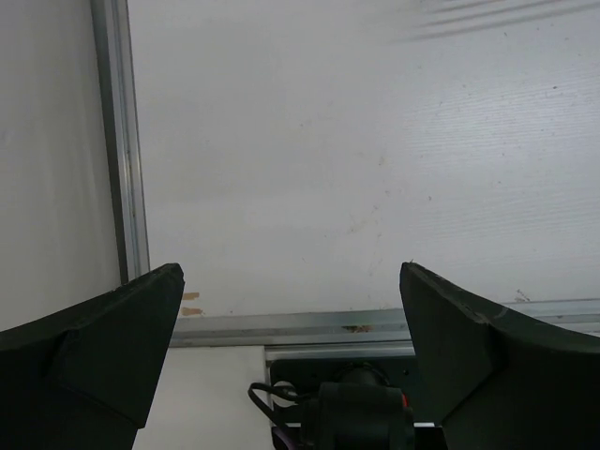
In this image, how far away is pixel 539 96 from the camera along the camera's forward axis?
36.3 cm

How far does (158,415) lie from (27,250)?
9.44 inches

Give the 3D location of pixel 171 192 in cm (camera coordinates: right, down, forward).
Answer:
(-15.6, -4.4, 43.2)

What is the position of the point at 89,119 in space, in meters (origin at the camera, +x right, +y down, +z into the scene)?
(-0.279, -0.145, 0.475)

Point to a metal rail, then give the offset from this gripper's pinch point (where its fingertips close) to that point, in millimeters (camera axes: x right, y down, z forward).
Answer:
(309,326), offset (14, 92, 261)

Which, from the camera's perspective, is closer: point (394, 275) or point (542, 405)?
point (542, 405)

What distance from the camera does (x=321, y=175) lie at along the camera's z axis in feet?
1.32

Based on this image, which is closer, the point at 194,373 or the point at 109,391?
the point at 109,391

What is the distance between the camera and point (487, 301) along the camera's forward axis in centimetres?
9.8

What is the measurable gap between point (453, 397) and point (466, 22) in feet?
1.31

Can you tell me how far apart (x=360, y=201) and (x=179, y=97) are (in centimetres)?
24.2

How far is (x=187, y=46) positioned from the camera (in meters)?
0.42

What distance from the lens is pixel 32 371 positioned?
0.07 meters

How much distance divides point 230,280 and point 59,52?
349 mm

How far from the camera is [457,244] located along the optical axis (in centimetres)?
38.1

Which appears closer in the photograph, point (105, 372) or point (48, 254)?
point (105, 372)

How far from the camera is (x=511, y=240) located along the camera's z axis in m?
0.37

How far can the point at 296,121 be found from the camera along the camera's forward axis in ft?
1.33
